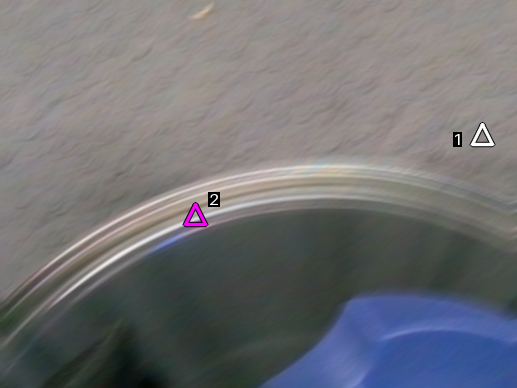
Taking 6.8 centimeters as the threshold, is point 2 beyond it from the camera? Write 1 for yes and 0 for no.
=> 1
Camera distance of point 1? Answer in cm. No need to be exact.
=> 27 centimeters
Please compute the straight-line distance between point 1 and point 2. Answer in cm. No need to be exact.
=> 17 centimeters
